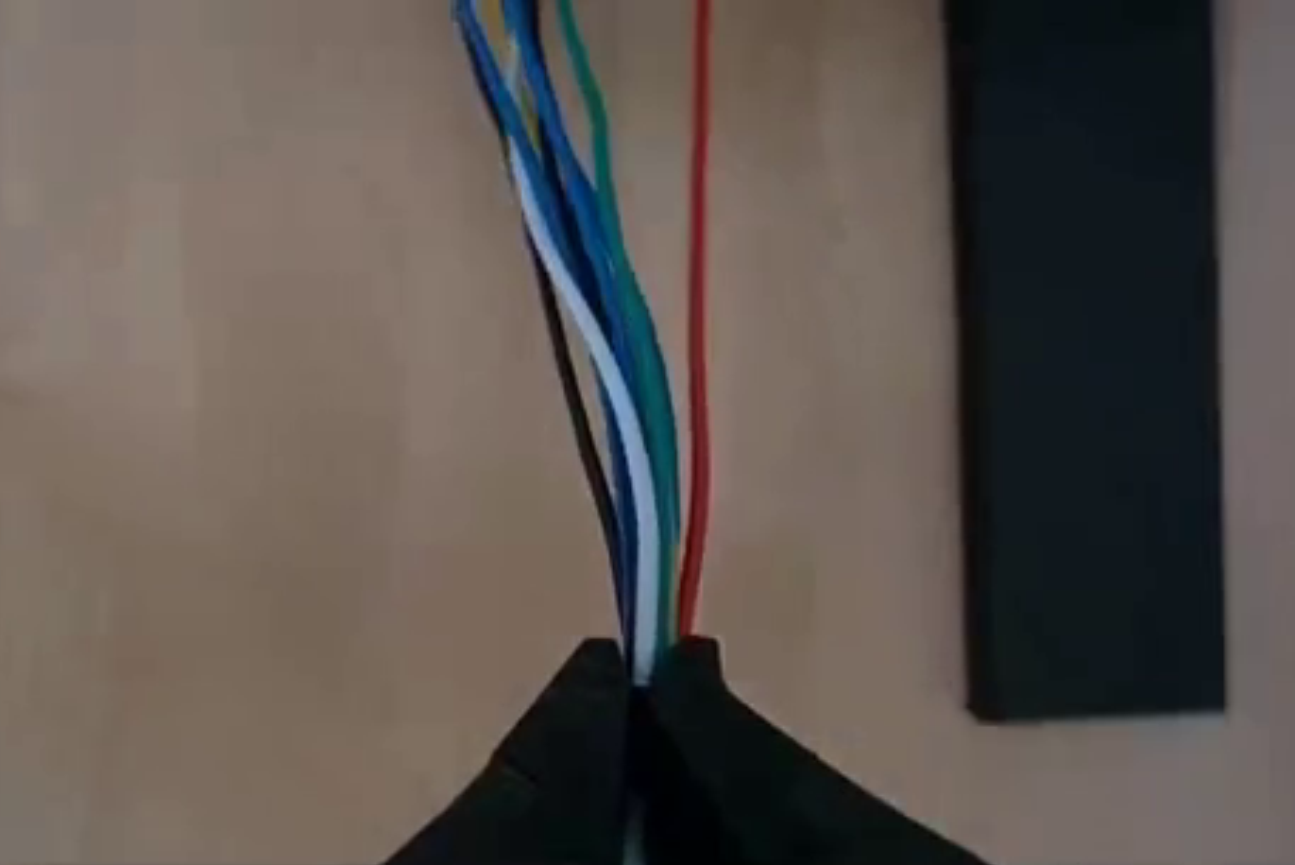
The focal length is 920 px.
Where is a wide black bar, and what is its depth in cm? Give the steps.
Location: (1083, 75)
Edges: (963, 360), (1218, 355)
Apparent size = sqrt((1218 - 963)^2 + (360 - 355)^2) = 255 px
True size: about 5.2 cm
Distance = focal length * true size / apparent size = 920 * 5.2 / 255 = 18.8 cm
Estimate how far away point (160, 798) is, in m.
0.184
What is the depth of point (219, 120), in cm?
18.2
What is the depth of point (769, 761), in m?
0.074
